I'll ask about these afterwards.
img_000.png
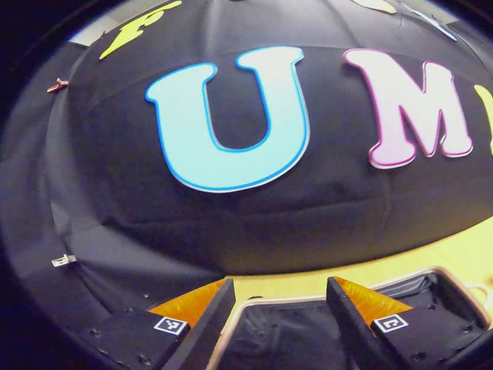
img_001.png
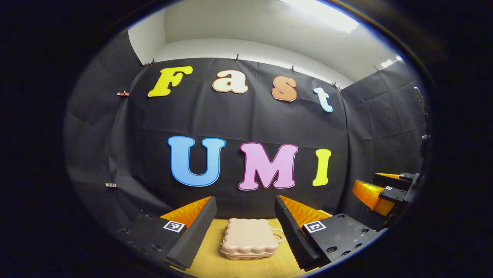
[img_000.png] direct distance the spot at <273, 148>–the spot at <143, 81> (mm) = 360
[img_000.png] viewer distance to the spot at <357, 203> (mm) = 339
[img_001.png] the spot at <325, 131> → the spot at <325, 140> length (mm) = 78
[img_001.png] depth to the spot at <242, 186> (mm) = 688
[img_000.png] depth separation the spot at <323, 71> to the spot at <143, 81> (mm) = 75
